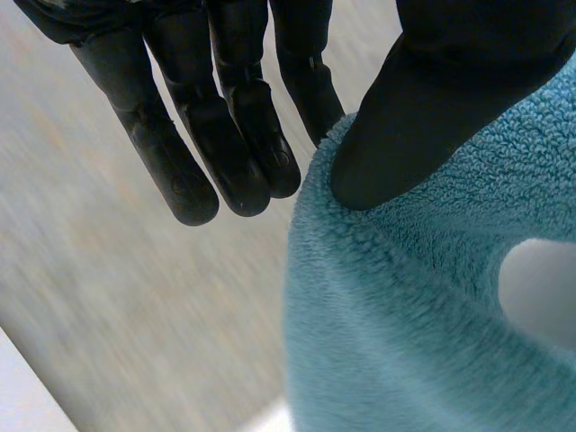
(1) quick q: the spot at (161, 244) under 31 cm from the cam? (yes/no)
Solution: no
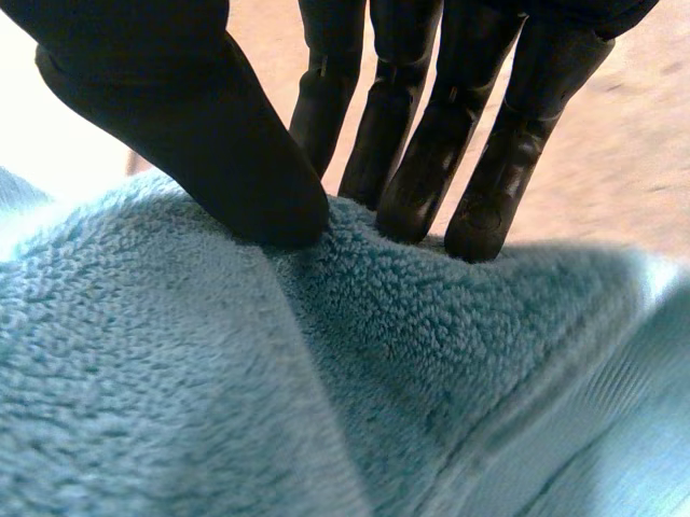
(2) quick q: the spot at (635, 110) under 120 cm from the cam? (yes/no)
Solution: yes
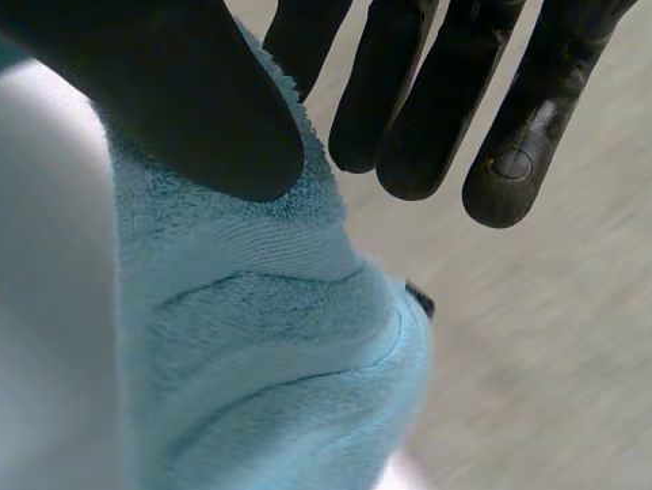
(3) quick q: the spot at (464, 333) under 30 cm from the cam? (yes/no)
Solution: no
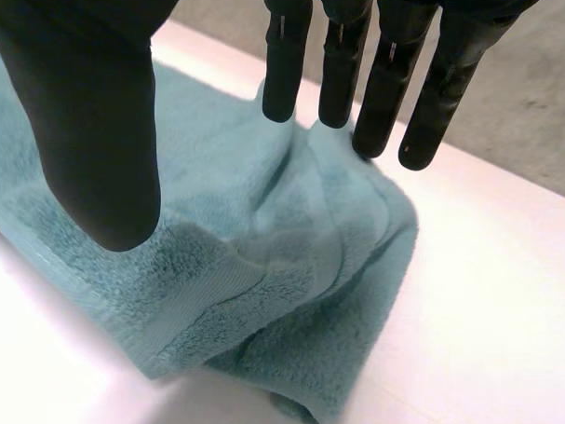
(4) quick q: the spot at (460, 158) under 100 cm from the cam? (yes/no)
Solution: yes
